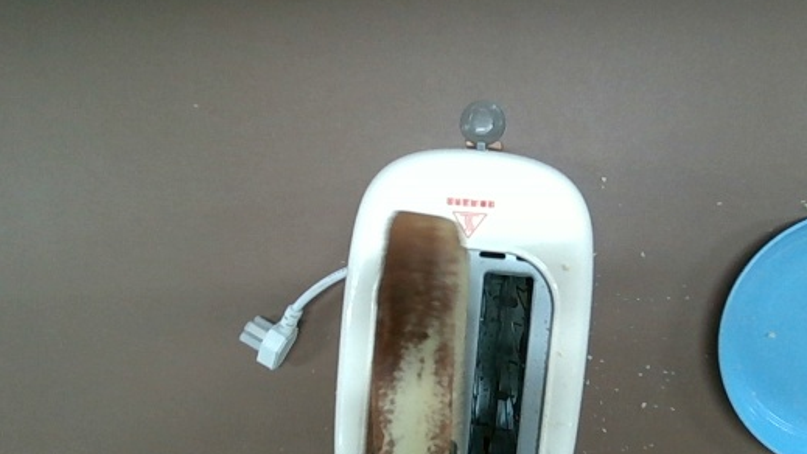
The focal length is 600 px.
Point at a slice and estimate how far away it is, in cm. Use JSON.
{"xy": [417, 352], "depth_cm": 13.6}
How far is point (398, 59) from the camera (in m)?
0.457
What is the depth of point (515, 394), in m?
0.313
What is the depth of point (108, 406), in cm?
49.2
